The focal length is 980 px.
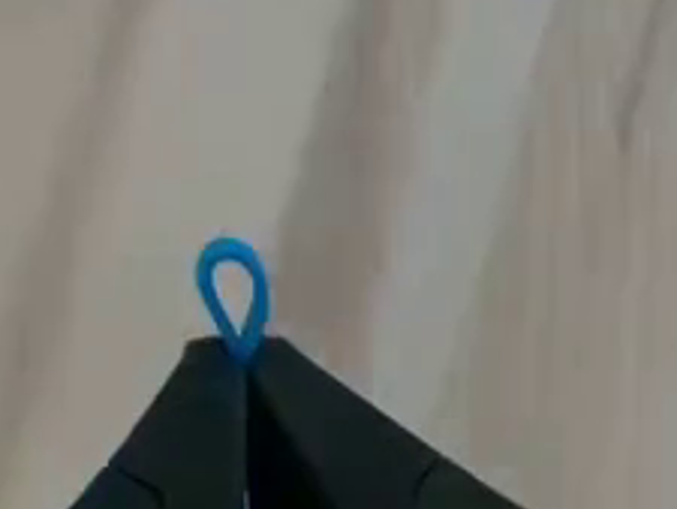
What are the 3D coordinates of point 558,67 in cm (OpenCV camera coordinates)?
(4.7, -4.2, 23.0)

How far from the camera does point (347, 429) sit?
0.083 meters

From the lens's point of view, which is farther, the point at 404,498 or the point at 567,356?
the point at 567,356

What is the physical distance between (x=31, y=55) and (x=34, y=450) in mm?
81

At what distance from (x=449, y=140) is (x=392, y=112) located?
1.4 centimetres

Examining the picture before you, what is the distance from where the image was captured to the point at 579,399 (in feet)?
0.771

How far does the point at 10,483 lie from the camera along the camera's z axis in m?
0.192

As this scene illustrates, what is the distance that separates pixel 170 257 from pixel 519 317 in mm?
80

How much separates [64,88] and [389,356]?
9.0cm

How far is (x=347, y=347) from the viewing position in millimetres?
215

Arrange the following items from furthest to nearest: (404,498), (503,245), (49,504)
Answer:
(503,245) > (49,504) > (404,498)

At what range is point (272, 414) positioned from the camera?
8.6 centimetres

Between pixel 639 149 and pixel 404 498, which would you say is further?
pixel 639 149

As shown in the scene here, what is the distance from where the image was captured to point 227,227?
205mm

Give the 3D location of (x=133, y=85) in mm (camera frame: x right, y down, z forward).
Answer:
(-42, -35, 197)

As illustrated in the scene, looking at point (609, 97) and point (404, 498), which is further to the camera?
point (609, 97)

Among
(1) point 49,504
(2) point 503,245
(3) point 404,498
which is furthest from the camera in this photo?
(2) point 503,245

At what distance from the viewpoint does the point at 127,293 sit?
19.8 cm

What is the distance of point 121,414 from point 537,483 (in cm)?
9.5

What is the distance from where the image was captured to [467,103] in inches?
8.76

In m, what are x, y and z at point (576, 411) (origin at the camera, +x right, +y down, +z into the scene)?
(0.051, 0.035, 0.235)

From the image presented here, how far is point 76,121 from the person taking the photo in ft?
0.633
